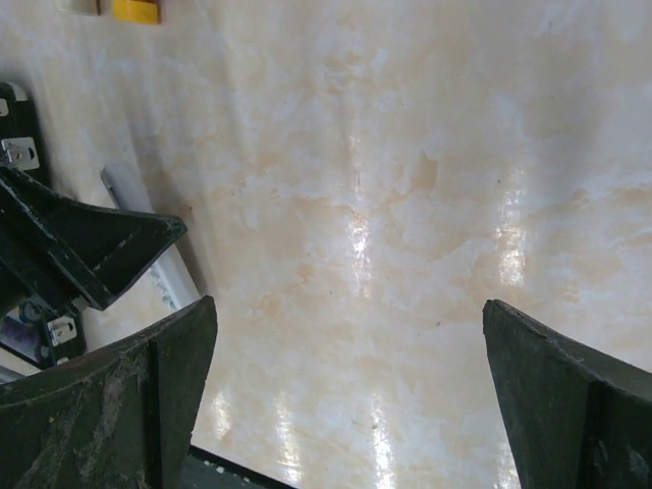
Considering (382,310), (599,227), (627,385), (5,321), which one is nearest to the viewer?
(627,385)

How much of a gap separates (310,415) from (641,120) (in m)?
0.294

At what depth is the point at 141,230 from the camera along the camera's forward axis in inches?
12.17

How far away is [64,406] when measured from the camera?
0.074m

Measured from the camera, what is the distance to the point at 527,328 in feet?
0.358

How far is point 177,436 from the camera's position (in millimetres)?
119

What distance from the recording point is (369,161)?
255mm

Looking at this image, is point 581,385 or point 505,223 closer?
point 581,385

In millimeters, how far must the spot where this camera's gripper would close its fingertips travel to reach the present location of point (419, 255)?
118

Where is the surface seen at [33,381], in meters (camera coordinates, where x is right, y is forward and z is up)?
(-0.055, 0.086, -0.026)

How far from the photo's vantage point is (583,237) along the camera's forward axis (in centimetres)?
20.5

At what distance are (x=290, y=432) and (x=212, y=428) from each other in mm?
101

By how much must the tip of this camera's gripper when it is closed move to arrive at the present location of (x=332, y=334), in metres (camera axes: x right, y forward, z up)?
(-0.003, 0.162, -0.042)

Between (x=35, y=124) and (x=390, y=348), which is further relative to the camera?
(x=35, y=124)

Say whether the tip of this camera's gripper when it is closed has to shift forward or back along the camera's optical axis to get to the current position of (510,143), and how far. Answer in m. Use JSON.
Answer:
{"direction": "forward", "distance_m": 0.062}

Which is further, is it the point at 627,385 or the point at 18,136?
the point at 18,136

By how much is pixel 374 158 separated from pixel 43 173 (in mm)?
350

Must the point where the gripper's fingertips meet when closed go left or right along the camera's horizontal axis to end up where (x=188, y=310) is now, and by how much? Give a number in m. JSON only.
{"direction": "left", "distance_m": 0.047}

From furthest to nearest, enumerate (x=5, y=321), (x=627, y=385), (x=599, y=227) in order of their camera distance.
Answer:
(x=5, y=321) → (x=599, y=227) → (x=627, y=385)

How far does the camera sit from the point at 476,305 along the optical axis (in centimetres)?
24.5

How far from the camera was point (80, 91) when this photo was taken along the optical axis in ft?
1.240

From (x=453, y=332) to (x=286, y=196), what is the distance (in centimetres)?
13.8

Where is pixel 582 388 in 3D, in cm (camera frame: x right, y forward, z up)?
(5.0, 8.1, -2.8)

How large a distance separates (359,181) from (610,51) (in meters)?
0.140

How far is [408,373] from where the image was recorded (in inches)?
11.22

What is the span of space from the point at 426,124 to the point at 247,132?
0.125 meters

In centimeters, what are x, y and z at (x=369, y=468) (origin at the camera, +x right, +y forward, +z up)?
(3.3, 33.2, -17.1)
